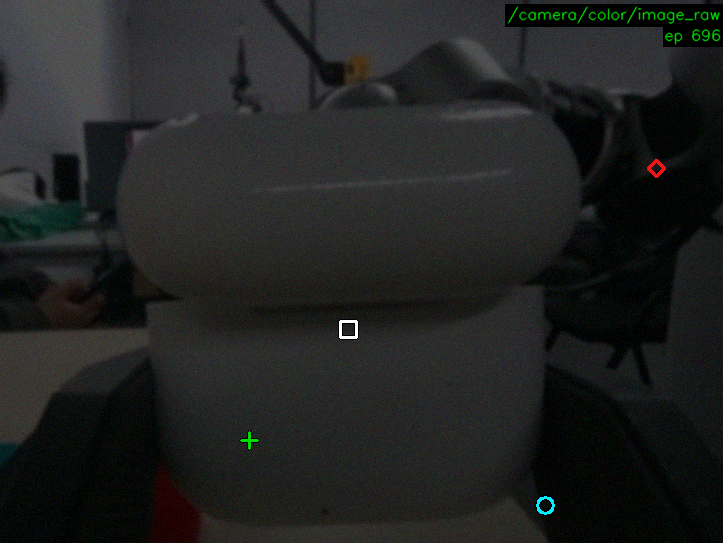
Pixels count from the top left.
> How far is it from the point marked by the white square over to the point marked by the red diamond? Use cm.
about 33.3 cm
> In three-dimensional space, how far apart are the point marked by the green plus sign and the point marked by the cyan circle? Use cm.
about 4.0 cm
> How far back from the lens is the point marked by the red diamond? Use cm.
about 37.6 cm
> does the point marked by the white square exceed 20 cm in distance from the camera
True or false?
false
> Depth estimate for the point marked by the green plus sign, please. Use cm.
about 8.3 cm
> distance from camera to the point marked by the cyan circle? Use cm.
about 9.1 cm
